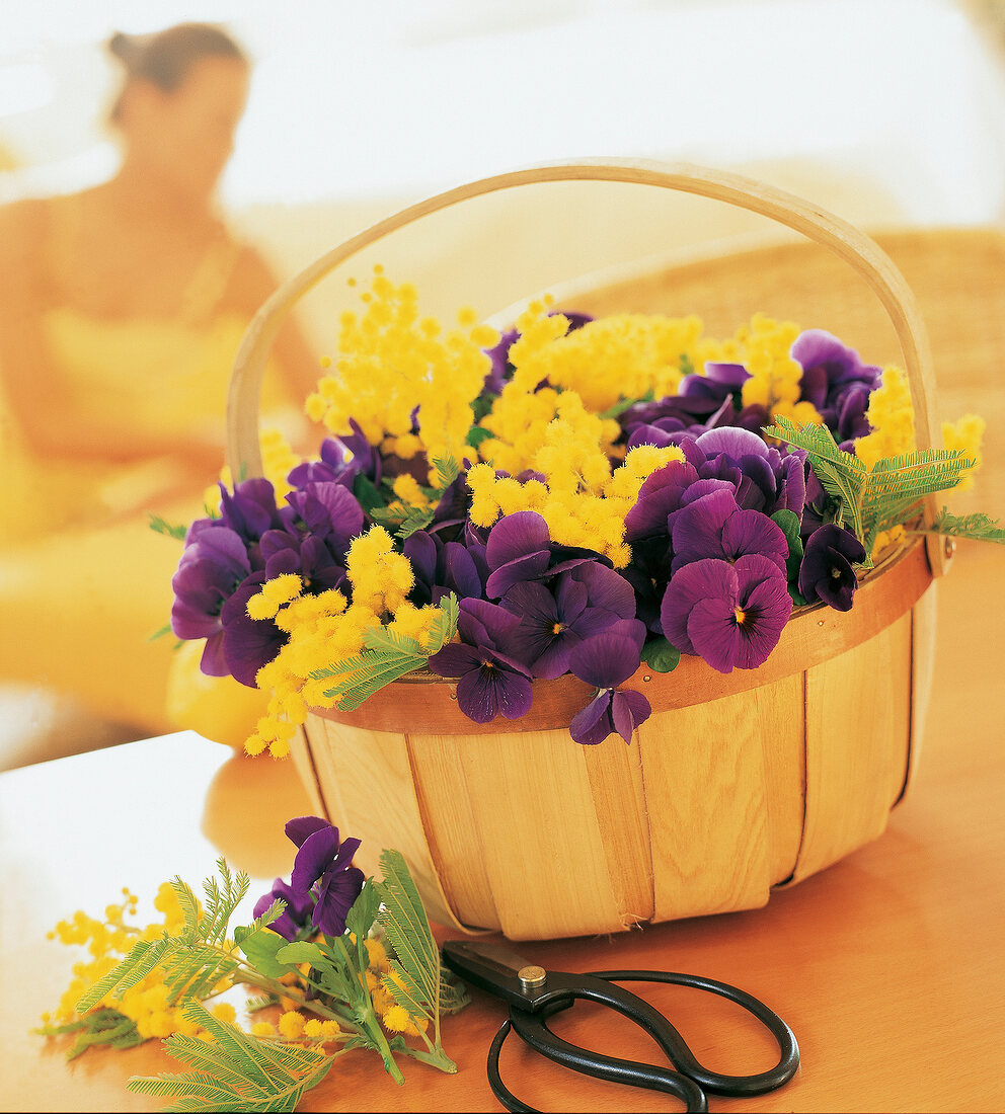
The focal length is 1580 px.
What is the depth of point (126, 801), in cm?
87.1
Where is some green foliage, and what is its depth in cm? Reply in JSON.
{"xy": [263, 970], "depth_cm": 60.7}
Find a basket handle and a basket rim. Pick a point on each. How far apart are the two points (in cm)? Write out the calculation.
Basket handle: at (634, 175), depth ≈ 66.5 cm
Basket rim: at (663, 690), depth ≈ 58.8 cm
Difference in the image plane ≈ 21.0 cm
Depth difference = 66.5 − 58.8 = 7.7 cm
Distance = √(difference in the image plane² + depth difference²) = √(21.0² + 7.7²) = 22.4 cm
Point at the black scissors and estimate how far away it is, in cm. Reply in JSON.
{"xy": [603, 987], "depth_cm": 60.0}
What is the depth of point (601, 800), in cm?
60.8
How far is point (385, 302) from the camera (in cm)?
70.1
